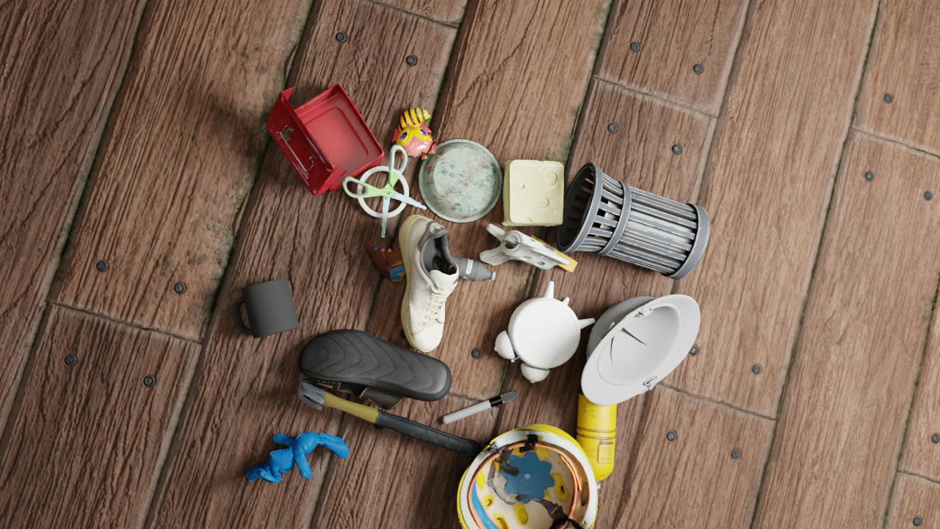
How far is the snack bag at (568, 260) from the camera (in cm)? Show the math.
Opposite edges: (530, 236), (576, 265)
Actual size ≈ 10.2 cm
Apparent size = sqrt((576 - 530)^2 + (265 - 236)^2) = 54 px
Focal length ≈ 670 px
Depth = focal length * actual size / apparent size = 670 * 10.2 / 54 = 126.6 cm
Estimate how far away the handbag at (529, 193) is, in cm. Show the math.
Opposite edges: (533, 160), (533, 226)
Actual size ≈ 11.9 cm
Apparent size = 226 - 160 = 66 px
Depth = focal length * actual size / apparent size = 670 * 11.9 / 66 = 120.8 cm
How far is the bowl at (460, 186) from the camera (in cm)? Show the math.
Opposite edges: (418, 180), (502, 180)
Actual size ≈ 15.3 cm
Apparent size = 502 - 418 = 84 px
Depth = focal length * actual size / apparent size = 670 * 15.3 / 84 = 122.0 cm
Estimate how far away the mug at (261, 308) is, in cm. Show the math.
Opposite edges: (233, 318), (294, 303)
Actual size ≈ 10.7 cm
Apparent size = sqrt((294 - 233)^2 + (318 - 303)^2) = 63 px
Depth = focal length * actual size / apparent size = 670 * 10.7 / 63 = 113.8 cm
